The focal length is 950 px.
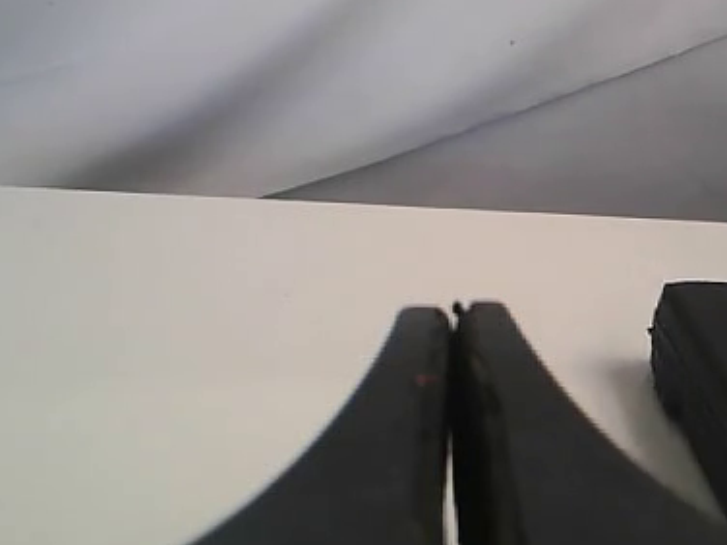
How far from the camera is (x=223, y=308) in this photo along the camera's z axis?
1.887 ft

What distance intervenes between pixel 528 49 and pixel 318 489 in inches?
35.30

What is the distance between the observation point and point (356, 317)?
1.881 ft

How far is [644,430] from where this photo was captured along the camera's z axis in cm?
49.0

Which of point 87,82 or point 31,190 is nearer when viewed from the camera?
point 31,190

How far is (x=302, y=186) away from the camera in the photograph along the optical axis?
99.8 cm

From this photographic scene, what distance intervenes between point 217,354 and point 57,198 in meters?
0.23

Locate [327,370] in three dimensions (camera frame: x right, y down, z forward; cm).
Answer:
(-1.9, 5.2, 52.5)

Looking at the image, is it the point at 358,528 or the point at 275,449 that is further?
the point at 275,449

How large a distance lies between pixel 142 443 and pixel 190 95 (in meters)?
0.54

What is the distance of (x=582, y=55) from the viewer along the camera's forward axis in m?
0.93

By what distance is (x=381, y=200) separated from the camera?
1010 mm

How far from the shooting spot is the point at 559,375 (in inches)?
20.81

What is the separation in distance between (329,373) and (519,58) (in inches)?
20.34

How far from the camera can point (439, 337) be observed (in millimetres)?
107

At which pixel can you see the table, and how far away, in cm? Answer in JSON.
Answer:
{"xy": [64, 317], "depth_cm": 55.9}

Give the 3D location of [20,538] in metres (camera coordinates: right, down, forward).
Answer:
(-0.137, 0.105, 0.415)

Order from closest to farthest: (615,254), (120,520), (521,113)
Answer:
1. (120,520)
2. (615,254)
3. (521,113)
